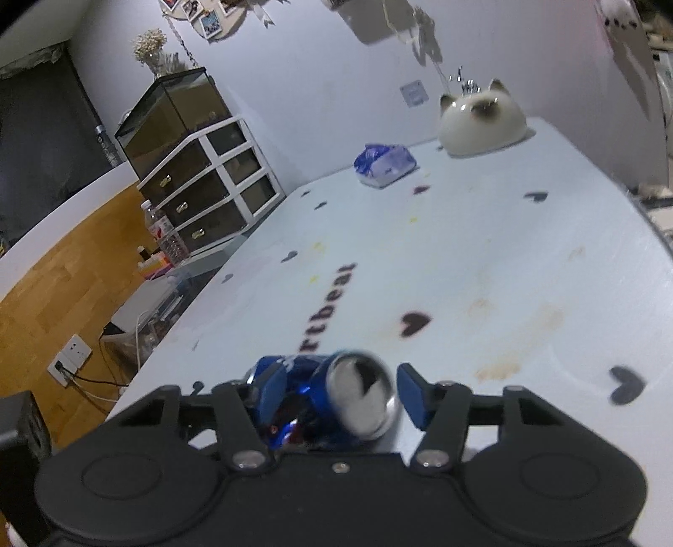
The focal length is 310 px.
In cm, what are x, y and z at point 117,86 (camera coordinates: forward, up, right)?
(75.5, 77.8, -85.5)

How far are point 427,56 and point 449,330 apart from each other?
2.122 ft

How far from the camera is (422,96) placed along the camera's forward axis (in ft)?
1.995

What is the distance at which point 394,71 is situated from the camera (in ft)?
1.924

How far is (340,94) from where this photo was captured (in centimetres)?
66.4

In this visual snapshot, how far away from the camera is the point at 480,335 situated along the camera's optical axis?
8.27 inches

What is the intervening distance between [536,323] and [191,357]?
1.313 ft

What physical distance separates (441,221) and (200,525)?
0.376 m

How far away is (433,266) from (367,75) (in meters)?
0.581

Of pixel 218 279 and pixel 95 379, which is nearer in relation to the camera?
pixel 218 279

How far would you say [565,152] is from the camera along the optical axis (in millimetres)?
352

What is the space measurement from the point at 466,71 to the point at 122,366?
1.311 meters

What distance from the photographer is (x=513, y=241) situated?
0.878 feet

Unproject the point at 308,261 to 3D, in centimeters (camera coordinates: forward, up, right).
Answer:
(44.1, 4.3, -4.9)

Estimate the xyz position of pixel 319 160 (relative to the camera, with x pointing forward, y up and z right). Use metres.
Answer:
(0.808, 0.363, -0.067)

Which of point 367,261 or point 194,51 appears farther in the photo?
point 194,51

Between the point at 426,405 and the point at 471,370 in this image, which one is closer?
the point at 426,405

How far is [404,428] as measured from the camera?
0.168m

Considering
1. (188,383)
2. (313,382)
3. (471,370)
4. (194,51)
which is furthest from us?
(194,51)

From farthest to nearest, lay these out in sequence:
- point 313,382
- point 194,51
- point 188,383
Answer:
point 194,51 > point 188,383 > point 313,382

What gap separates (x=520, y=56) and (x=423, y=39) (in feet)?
0.726

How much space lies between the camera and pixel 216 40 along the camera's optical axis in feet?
2.013

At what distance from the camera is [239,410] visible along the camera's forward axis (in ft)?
0.255
